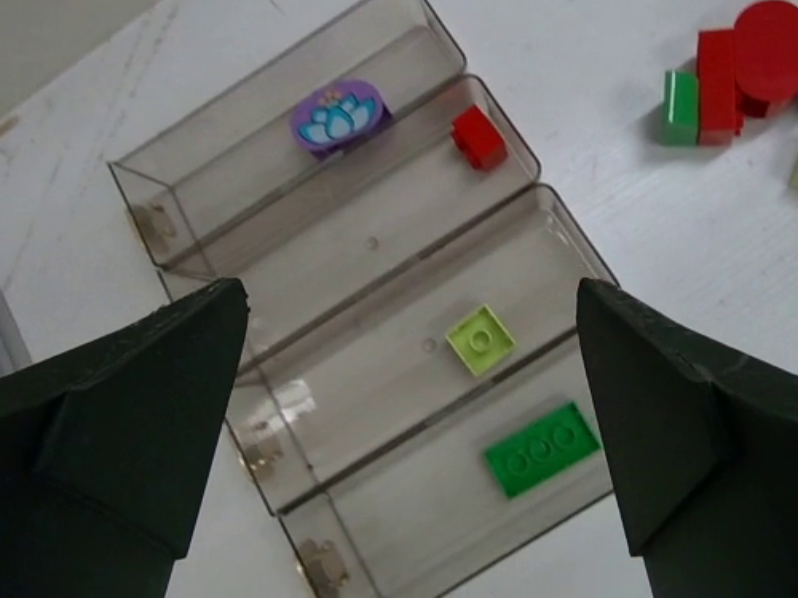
Prompt: In a Ken Burns effect going from the dark green lego seen at x=524, y=461 to the purple lego seen at x=342, y=110, does the view drift right or left?
Response: Left

Prompt: Is it accurate to tell a viewer of this photo that the dark green lego seen at x=524, y=461 sits on the right side of the purple lego seen at x=342, y=110?
Response: Yes

